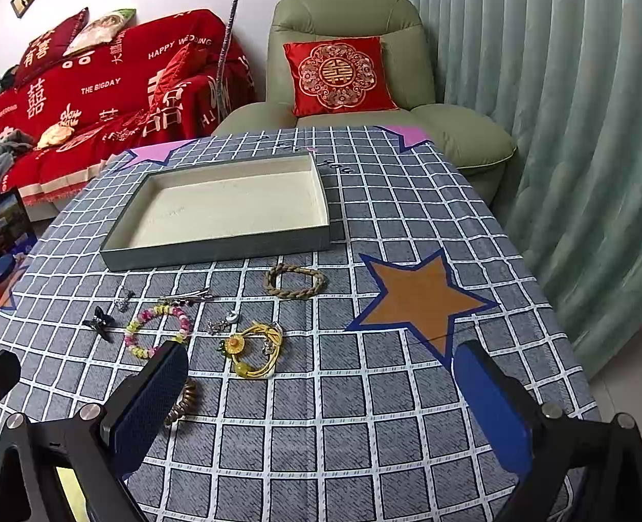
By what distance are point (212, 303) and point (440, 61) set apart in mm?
1547

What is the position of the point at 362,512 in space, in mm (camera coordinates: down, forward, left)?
(174, 166, -29)

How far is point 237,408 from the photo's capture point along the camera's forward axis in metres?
0.227

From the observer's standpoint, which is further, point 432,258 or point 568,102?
point 568,102

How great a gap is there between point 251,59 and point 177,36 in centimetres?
47.2

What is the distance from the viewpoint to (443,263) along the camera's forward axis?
345mm

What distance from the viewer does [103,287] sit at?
0.323 meters

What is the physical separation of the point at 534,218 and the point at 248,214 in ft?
2.844

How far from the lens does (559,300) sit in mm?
723

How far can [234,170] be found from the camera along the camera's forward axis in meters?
0.492

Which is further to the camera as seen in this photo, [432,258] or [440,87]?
[440,87]

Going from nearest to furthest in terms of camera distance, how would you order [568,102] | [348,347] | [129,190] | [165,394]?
[165,394] < [348,347] < [129,190] < [568,102]

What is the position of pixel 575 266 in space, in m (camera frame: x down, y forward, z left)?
(0.020, 0.646, -0.687)

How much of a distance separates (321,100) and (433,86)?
582 mm

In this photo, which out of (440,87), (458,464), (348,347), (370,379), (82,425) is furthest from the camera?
(440,87)

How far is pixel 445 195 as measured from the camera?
1.495 feet

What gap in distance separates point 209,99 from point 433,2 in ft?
4.027

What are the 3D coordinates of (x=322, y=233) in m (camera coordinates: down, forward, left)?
(-0.030, 0.347, -0.002)

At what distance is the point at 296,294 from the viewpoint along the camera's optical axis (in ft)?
1.013

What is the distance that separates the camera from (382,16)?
1.112m

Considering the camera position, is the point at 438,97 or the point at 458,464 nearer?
the point at 458,464

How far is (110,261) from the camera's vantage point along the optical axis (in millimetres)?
332

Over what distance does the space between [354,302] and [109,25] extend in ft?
6.853
